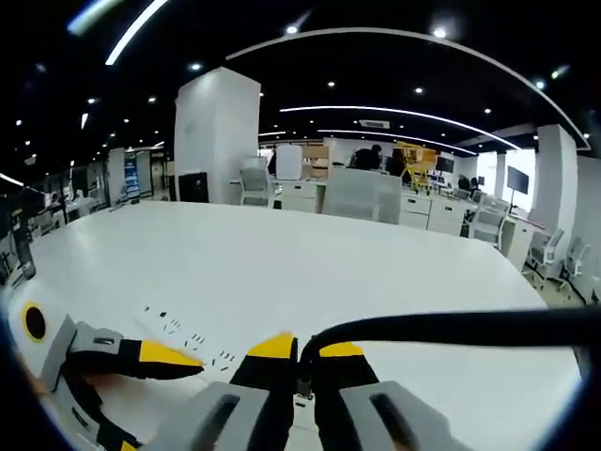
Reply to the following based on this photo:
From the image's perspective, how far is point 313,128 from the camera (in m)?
4.75

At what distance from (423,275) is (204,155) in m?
2.84

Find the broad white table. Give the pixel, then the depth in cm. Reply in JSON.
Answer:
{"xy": [338, 264], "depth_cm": 36.4}

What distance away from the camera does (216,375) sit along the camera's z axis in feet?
0.46

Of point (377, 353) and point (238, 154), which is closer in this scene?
point (377, 353)

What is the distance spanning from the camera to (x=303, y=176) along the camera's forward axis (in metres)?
2.29

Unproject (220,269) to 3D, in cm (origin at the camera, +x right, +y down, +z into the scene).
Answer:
(-14.9, 5.5, 33.0)

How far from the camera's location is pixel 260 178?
2209 millimetres

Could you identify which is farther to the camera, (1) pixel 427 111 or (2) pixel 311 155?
(1) pixel 427 111

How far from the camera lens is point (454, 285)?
0.932 feet

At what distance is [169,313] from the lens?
0.21 m

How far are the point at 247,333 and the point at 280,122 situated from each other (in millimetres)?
6321

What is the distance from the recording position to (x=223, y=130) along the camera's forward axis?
2.28 meters

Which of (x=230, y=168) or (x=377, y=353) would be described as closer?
(x=377, y=353)

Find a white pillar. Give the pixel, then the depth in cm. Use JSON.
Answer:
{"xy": [215, 141], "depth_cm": 221.8}

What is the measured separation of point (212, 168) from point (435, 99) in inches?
174.19

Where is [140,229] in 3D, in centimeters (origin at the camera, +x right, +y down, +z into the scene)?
(-57.1, -3.1, 52.1)

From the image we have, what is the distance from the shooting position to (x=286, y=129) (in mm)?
4755

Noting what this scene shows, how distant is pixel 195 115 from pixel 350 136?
3.94 meters

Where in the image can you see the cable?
[452, 326]
